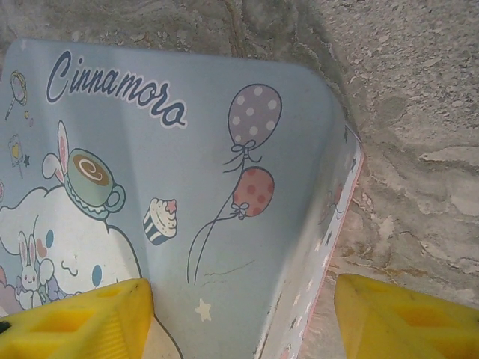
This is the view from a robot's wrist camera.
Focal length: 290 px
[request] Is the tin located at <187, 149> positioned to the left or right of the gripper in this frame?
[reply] left
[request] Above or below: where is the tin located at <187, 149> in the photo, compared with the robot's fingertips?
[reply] above
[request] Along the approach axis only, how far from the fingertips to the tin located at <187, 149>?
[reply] about 0.6 in
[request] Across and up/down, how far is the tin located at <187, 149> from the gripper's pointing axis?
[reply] left 0.7 in; up 1.7 in
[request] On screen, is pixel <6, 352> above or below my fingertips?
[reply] below
